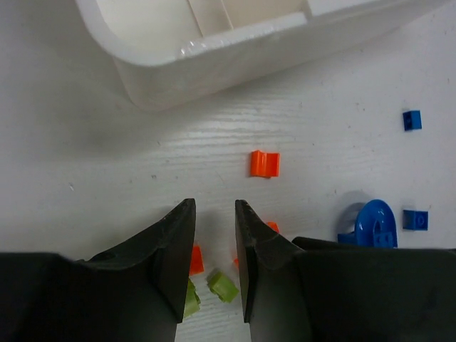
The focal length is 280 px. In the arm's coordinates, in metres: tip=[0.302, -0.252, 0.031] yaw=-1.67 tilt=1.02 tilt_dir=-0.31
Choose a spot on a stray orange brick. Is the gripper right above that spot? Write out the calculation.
Stray orange brick: pixel (265, 164)
Spot straight below the gripper: (207, 204)
Gap right in the picture ~ 0.038 m
Gap up in the picture ~ 0.027 m
Picture right, in the arm's axes = (cos(yaw), sin(yaw)) = (cos(-1.67), sin(-1.67)) = (-0.099, -0.995)
Picture up, in the arm's axes = (-sin(yaw), cos(yaw)) = (0.995, -0.099)
Move = gap right * picture right + gap up * picture up = 0.038 * (-0.099, -0.995) + 0.027 * (0.995, -0.099) = (0.023, -0.040) m
Target = tip + move = (0.302, -0.252) + (0.023, -0.040) = (0.325, -0.292) m
Distance to move = sqrt(0.023**2 + (-0.040)**2) = 0.046 m
Lined up (within 0.02 m)? 0.046 >= 0.02, so no
